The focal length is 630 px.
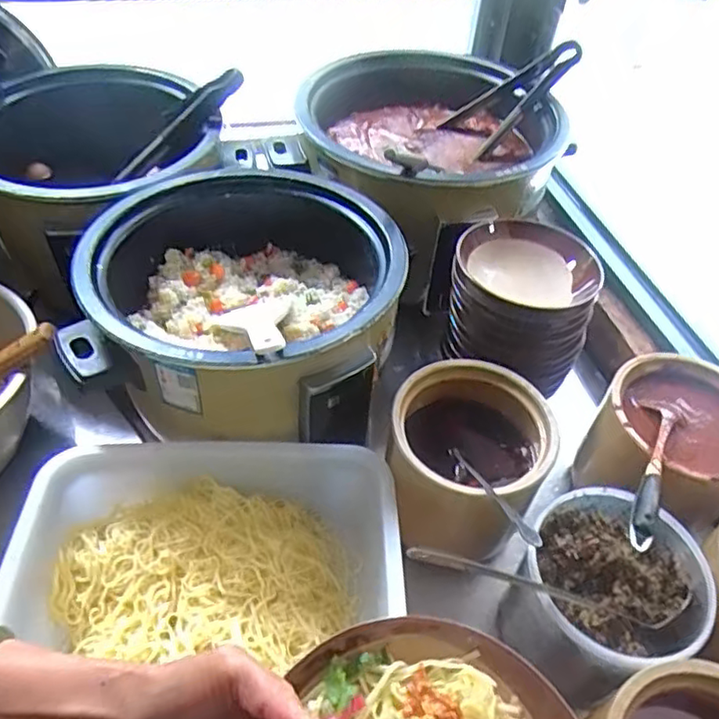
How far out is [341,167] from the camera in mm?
802

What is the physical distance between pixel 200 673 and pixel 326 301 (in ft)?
1.620

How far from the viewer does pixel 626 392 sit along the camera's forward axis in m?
0.675

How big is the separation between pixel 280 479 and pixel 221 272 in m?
0.274

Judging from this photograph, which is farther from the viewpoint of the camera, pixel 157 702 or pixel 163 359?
pixel 163 359

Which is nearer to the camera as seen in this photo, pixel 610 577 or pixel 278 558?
pixel 610 577

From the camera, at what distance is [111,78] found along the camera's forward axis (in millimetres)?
868

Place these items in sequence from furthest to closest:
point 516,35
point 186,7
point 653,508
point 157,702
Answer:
point 516,35 → point 186,7 → point 653,508 → point 157,702

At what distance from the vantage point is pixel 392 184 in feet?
2.624

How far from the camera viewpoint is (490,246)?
30.23 inches

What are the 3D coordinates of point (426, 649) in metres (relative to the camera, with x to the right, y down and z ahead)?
(0.038, 0.162, 0.349)

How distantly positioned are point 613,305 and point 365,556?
539 mm

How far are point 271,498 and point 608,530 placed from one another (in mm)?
340

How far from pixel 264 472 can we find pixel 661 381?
439mm

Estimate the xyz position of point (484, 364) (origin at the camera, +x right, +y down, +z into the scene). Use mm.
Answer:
(131, 5, 654)

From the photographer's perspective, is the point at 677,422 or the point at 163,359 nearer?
the point at 163,359

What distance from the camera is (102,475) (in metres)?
0.629

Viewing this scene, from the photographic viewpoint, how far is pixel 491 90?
0.986 metres

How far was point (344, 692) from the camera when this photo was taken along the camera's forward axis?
0.327 metres

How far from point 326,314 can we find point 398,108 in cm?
47.2

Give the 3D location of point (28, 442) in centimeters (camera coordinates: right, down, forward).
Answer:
(-44.8, 11.2, 86.0)

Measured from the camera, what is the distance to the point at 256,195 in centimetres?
76.2

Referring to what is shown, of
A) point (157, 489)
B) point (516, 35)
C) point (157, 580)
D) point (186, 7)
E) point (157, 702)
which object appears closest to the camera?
point (157, 702)
